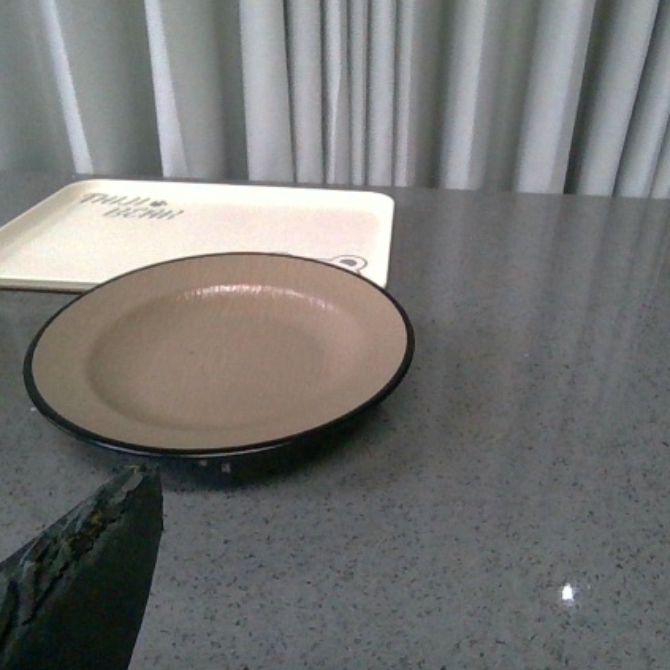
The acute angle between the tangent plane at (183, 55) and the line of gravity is 2°.
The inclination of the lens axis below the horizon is 30°.
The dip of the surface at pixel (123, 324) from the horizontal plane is 30°.
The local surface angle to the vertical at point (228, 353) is 88°.
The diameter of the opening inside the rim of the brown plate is 205 mm.
